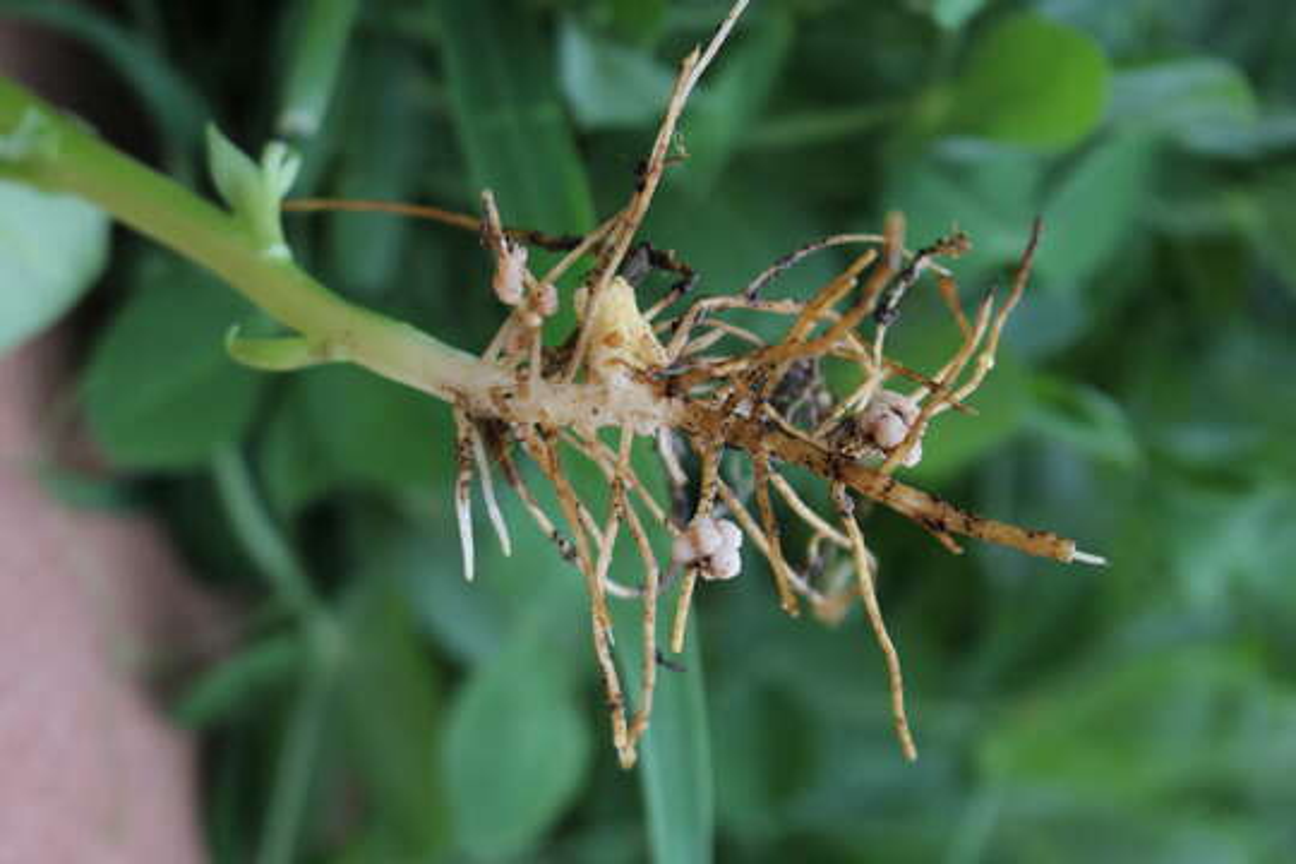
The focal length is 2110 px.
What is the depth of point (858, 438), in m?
0.161
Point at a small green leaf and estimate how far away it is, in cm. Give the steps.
Location: (169, 373)
Opposite edges: (152, 466), (188, 267)
Size in pixels = √((188 − 152)² + (466 − 267)²) = 202 px
True size ≈ 2.1 cm
Distance from the camera = focal length × true size ÷ size in pixels = 2110 × 2.1 ÷ 202 = 21.9 cm
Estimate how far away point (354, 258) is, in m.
0.209
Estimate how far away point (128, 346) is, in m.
0.214
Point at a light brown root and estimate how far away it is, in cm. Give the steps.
Location: (877, 620)
Opposite edges: (841, 483), (913, 759)
Size in pixels = √((913 − 841)² + (759 − 483)²) = 285 px
True size ≈ 2.1 cm
Distance from the camera = focal length × true size ÷ size in pixels = 2110 × 2.1 ÷ 285 = 15.5 cm
